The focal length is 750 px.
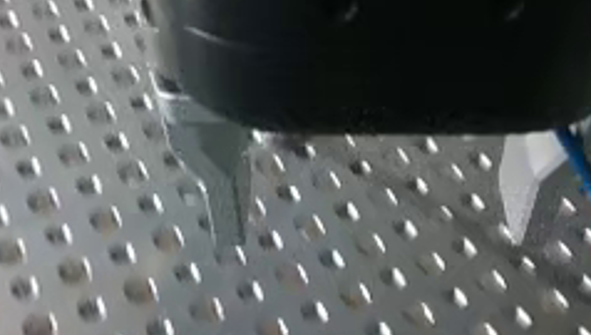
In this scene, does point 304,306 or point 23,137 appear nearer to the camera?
point 304,306

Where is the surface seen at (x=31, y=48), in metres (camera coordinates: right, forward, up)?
(-0.095, 0.277, 0.043)

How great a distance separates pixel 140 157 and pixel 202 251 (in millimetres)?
42

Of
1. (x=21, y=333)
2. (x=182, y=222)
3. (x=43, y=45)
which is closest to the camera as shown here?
(x=21, y=333)

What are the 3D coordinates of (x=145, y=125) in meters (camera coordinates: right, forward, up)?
(-0.051, 0.260, 0.014)

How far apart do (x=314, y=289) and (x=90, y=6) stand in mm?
147

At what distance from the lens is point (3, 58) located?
27.1 cm

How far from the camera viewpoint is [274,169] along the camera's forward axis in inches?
10.05

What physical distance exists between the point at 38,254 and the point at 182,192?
0.048 metres

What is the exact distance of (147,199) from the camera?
24.2 centimetres

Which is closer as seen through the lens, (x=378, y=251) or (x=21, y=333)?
(x=21, y=333)

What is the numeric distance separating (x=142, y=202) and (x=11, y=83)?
6.7 cm

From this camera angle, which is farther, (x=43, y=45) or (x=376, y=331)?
(x=43, y=45)

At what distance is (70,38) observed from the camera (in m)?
0.282

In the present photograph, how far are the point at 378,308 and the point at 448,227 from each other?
41 millimetres

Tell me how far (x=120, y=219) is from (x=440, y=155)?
0.370 feet

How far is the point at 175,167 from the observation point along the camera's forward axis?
25.0 cm

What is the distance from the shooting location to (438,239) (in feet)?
0.801

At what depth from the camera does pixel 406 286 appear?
0.762 feet

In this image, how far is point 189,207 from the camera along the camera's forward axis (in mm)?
241

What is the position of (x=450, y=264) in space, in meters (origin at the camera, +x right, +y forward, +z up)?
(0.050, 0.239, -0.031)

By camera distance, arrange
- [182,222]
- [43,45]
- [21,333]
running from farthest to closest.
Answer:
[43,45] > [182,222] > [21,333]

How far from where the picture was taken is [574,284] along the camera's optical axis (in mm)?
240
